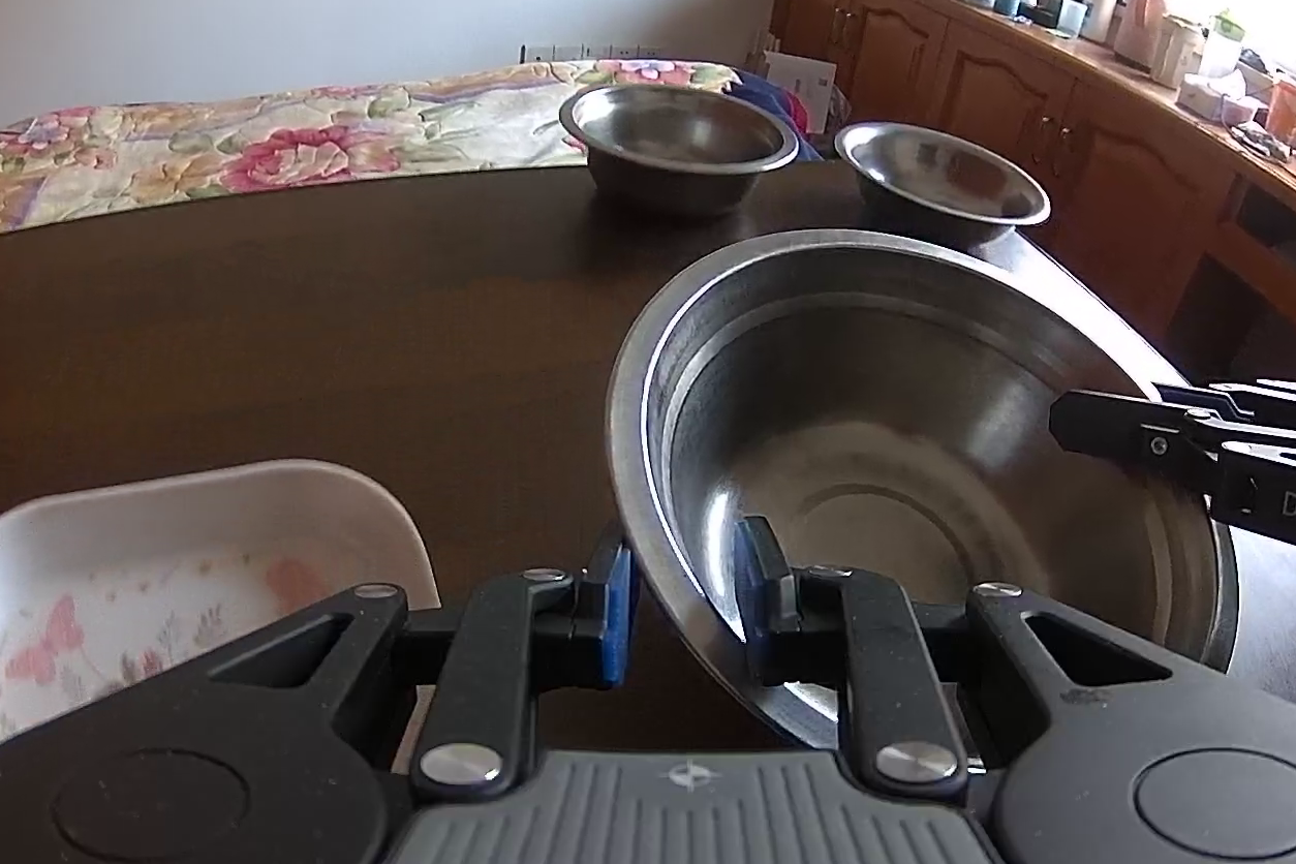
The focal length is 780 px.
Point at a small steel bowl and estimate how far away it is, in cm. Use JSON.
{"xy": [729, 140], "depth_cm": 45.0}
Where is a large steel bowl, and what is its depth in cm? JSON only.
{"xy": [861, 392], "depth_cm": 22.7}
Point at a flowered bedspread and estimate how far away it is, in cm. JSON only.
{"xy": [86, 158], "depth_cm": 87.5}
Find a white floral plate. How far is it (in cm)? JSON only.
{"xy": [74, 597], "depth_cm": 15.9}
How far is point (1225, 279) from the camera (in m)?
1.096
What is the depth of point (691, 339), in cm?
19.3
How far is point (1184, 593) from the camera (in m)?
0.164
